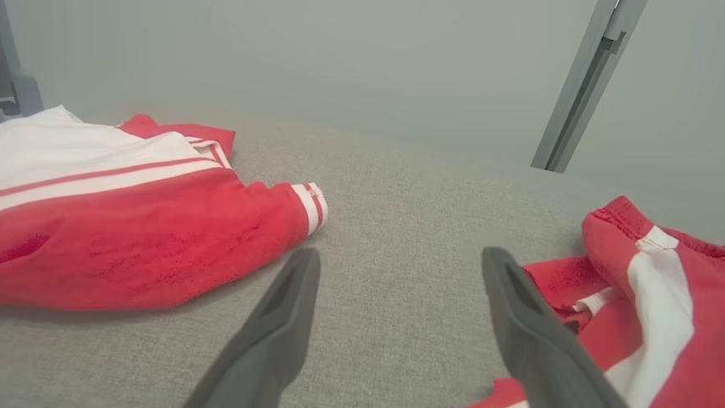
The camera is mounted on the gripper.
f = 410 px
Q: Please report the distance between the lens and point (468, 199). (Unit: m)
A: 0.341
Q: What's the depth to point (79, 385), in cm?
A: 17.9
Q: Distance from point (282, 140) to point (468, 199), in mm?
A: 177
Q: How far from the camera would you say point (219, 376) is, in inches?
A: 2.8
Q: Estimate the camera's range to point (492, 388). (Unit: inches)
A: 7.5
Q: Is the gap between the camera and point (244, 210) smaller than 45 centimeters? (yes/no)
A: yes
